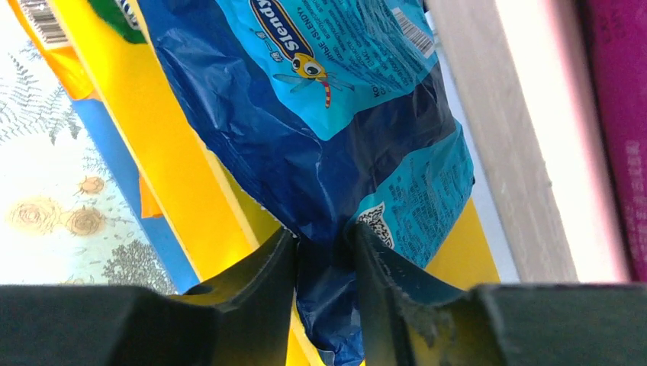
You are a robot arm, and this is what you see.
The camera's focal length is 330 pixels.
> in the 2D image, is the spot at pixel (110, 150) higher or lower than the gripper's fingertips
Higher.
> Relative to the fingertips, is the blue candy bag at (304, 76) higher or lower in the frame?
Higher.
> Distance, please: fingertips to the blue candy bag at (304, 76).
66 millimeters.
